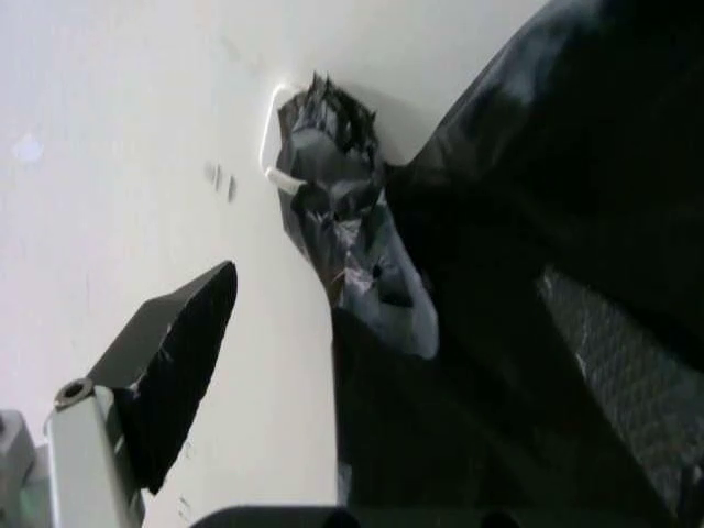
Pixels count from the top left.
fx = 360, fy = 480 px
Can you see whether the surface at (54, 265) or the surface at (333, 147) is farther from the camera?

I'd go with the surface at (54, 265).

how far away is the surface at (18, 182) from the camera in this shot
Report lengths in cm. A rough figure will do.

That's 40 centimetres.

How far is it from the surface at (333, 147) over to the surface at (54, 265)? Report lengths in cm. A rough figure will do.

That's roughly 43 centimetres.

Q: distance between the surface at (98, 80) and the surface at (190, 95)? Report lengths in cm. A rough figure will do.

It's about 10 centimetres.

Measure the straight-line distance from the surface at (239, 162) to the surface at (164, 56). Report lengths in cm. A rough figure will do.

That's roughly 8 centimetres.

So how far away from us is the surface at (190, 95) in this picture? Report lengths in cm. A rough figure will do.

The surface at (190, 95) sits about 26 centimetres away.

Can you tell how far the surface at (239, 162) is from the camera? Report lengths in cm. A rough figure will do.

Looks like 26 centimetres.

